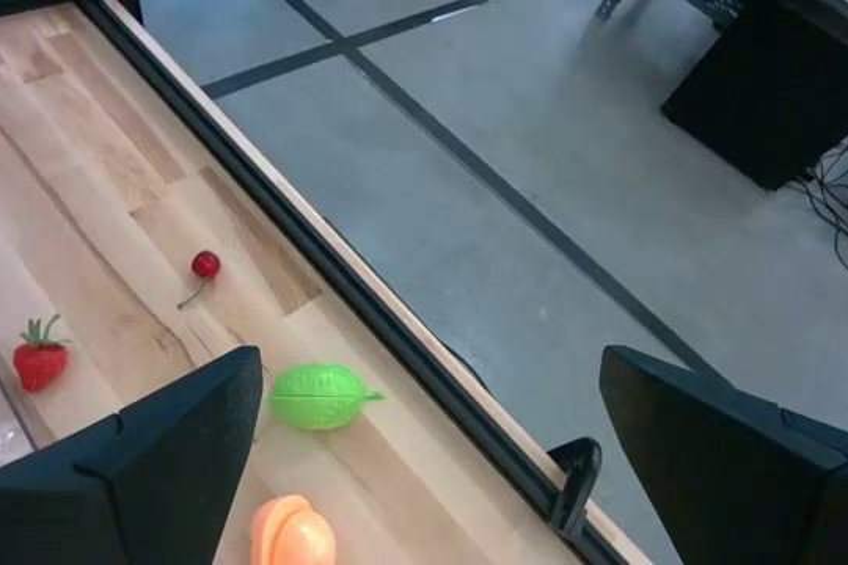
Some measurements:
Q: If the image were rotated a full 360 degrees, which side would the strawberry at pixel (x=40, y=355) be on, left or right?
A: left
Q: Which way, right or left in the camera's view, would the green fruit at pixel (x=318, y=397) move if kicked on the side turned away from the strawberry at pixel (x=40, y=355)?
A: left
